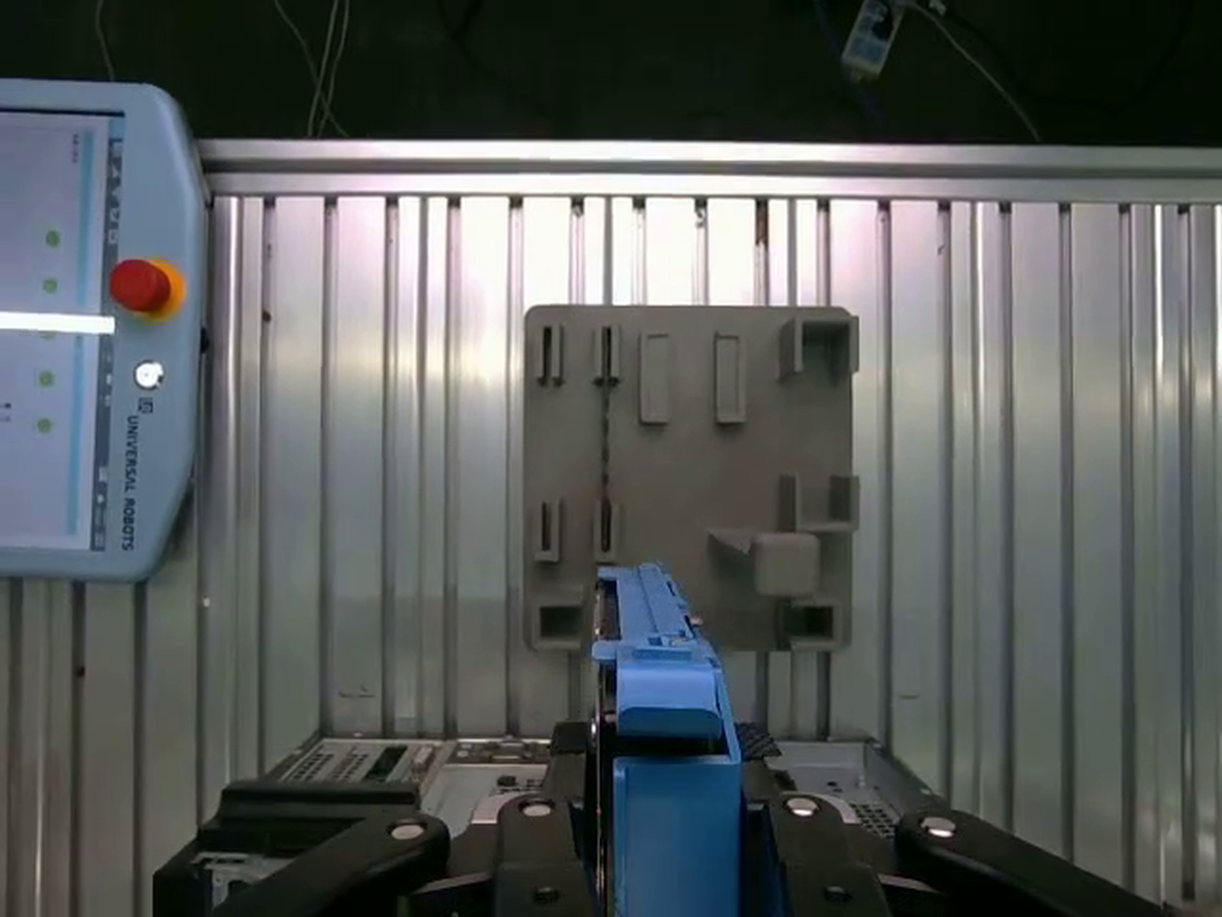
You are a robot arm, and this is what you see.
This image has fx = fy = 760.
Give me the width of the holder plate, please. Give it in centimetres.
20.3

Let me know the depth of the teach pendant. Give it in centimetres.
45.0

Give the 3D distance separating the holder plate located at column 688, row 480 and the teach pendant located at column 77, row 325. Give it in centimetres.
38.2

